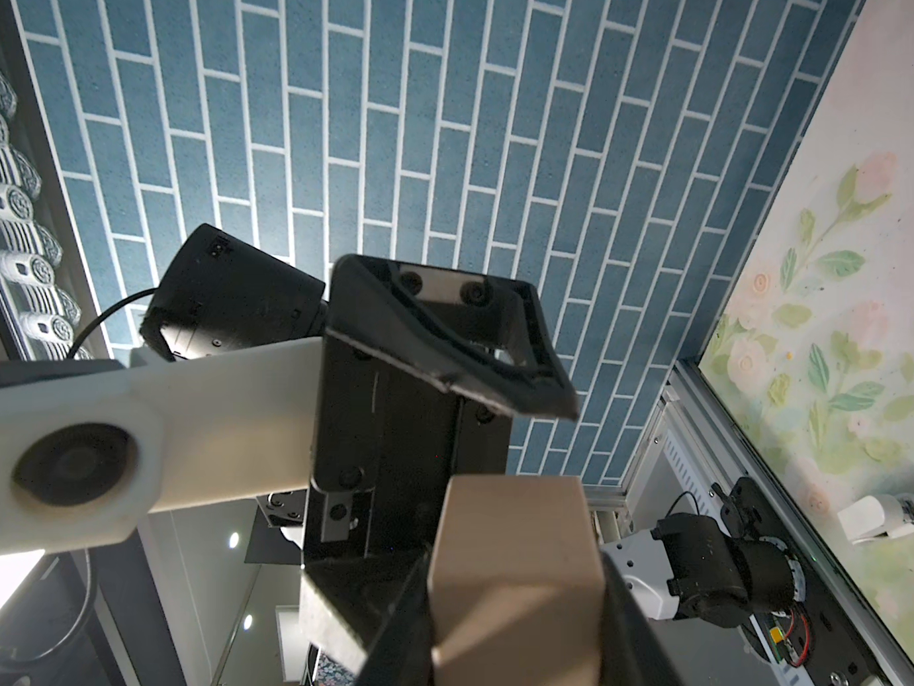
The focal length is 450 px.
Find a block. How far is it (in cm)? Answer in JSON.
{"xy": [517, 570], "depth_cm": 7.3}
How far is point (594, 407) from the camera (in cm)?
72.6
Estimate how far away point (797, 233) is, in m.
0.51
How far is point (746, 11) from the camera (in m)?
0.48
